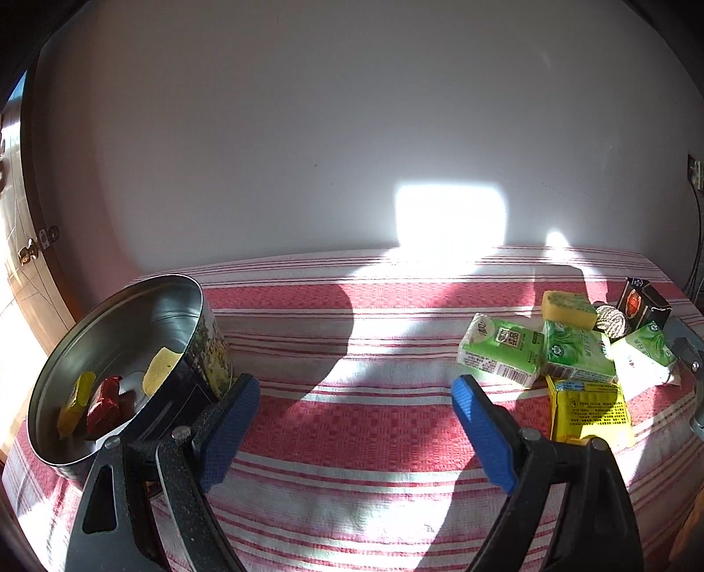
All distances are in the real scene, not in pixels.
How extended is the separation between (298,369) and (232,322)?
121 mm

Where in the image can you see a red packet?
(102, 404)

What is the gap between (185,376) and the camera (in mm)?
151

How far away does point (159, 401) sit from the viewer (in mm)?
127

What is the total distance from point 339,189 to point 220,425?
36.9cm

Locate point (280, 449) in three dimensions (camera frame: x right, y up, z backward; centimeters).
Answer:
(-5.1, -10.2, -16.4)

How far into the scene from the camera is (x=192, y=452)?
61mm

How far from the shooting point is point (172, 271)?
46.5 cm

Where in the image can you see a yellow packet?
[77,403]

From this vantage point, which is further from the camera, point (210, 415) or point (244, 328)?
point (244, 328)

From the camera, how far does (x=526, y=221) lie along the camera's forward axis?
14.36 inches

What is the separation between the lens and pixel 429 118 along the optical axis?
0.298 metres

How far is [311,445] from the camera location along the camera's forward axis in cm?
16.7

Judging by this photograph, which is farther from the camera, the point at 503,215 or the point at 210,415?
the point at 503,215

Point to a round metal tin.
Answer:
[110,316]

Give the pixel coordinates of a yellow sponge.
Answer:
(161, 374)

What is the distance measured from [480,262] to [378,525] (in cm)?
34.2

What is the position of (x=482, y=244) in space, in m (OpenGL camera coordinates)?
(0.207, 0.095, -0.397)

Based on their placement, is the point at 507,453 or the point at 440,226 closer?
the point at 507,453

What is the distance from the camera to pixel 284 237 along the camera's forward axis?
43.1cm

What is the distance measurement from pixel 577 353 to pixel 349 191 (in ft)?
1.157

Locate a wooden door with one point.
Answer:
[25, 264]
